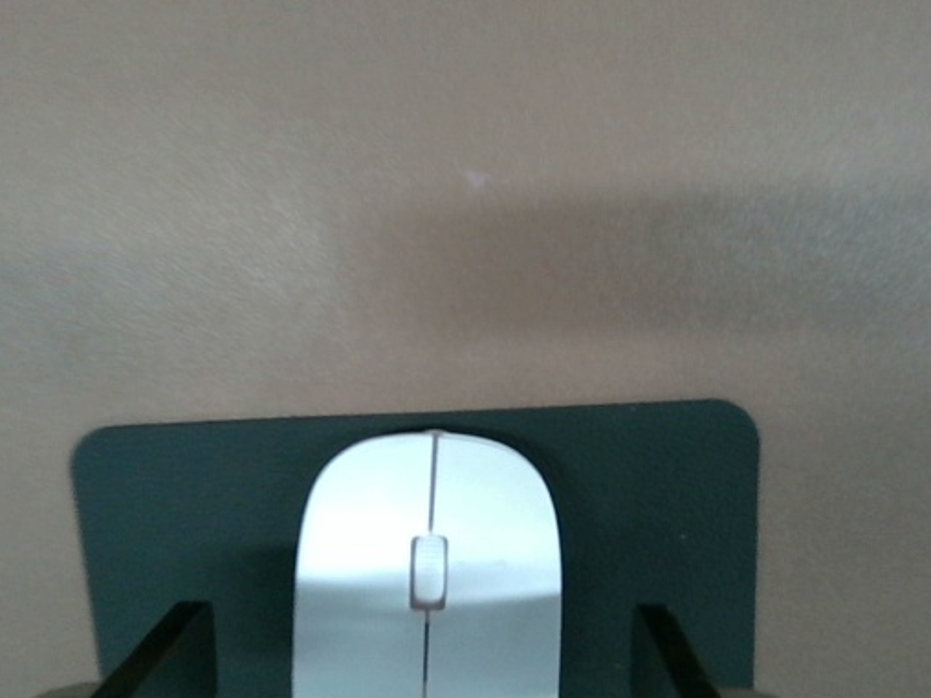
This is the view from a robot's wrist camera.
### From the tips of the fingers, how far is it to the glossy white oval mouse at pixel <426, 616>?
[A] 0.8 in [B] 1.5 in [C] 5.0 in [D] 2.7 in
A

